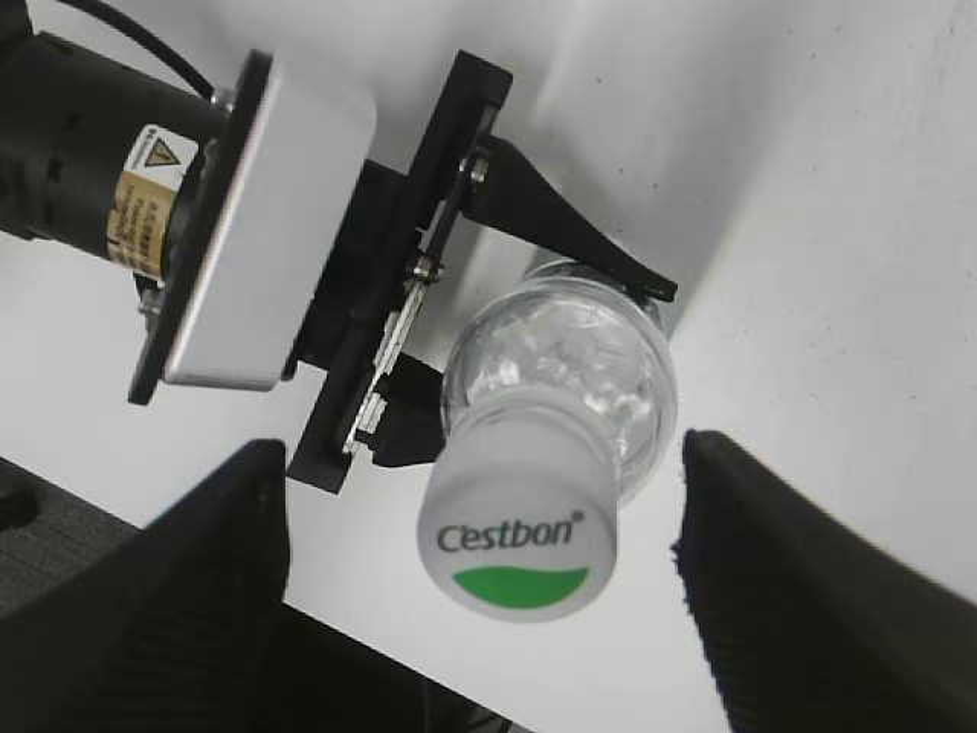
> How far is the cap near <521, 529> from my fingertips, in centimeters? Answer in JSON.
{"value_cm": 1.0}
